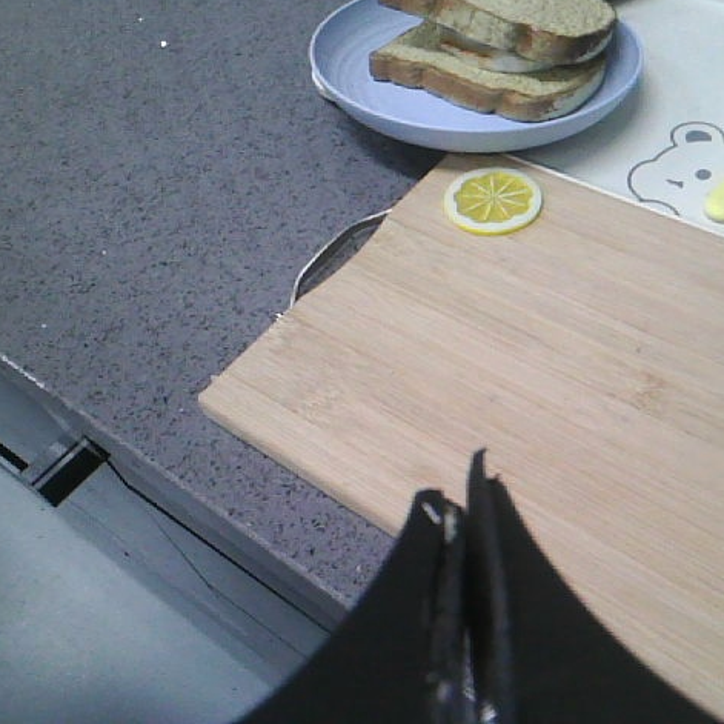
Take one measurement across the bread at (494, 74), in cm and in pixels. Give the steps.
Real size ≈ 15.2 cm
Endpoints: (374, 51), (591, 94)
Size in pixels = √((591 − 374)² + (94 − 51)²) = 221 px
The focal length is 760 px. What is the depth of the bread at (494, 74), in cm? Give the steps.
Distance from the camera = focal length × real size ÷ size in pixels = 760 × 15.2 ÷ 221 = 52.3 cm
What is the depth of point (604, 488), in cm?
33.3
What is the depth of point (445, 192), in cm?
46.1
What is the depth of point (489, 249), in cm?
43.0
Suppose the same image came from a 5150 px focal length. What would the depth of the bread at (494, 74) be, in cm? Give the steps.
Distance from the camera = focal length × real size ÷ size in pixels = 5150 × 15.2 ÷ 221 = 354.2 cm
